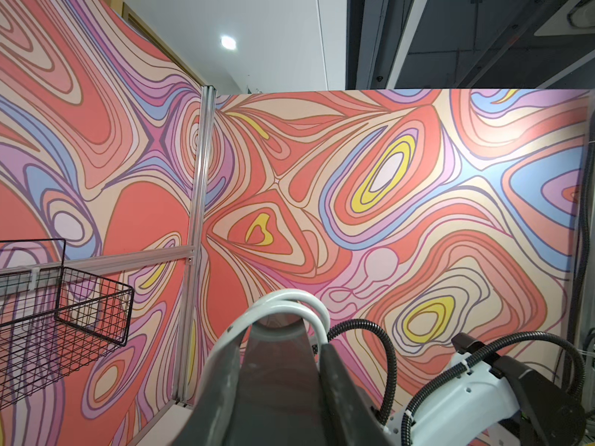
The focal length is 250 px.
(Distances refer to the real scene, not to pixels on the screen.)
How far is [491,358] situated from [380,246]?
1.225 ft

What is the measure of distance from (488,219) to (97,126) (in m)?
0.933

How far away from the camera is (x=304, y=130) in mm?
747

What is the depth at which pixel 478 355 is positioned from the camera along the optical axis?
35.6cm

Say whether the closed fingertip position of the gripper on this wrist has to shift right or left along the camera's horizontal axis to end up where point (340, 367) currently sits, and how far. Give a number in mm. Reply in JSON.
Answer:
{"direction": "right", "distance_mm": 22}

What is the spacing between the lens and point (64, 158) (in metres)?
0.419

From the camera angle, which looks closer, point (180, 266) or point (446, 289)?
point (446, 289)

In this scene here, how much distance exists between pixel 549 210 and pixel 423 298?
355 millimetres

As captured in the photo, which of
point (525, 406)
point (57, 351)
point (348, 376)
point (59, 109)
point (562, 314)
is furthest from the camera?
point (562, 314)

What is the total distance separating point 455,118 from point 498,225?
0.279 m

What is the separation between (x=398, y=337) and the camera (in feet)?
2.322

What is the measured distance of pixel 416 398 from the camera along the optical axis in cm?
34.6

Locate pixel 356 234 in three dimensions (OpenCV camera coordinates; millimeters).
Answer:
(163, 31, 723)

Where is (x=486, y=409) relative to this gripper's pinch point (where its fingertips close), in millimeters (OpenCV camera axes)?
(240, 166, 236)

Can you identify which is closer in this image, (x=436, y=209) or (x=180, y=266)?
(x=436, y=209)

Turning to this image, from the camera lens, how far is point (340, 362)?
84 millimetres

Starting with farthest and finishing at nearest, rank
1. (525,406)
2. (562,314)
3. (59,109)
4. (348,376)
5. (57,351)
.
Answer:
(562,314) > (57,351) > (59,109) > (525,406) > (348,376)

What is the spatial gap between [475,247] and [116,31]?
96.7cm

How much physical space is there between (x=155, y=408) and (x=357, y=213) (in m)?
0.800

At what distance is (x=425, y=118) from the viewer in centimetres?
69.5

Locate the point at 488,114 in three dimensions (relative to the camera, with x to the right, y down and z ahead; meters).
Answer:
(0.484, -0.261, 0.678)

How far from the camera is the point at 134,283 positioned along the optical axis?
0.598 m

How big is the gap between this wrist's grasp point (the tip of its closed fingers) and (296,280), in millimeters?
665

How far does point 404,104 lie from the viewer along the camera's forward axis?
2.301 feet

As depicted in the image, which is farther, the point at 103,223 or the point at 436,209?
the point at 436,209

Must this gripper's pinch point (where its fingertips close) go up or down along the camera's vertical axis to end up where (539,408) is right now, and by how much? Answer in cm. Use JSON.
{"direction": "down", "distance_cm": 15.9}

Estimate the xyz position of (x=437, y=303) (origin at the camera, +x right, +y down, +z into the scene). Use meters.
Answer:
(0.364, 0.198, 0.695)
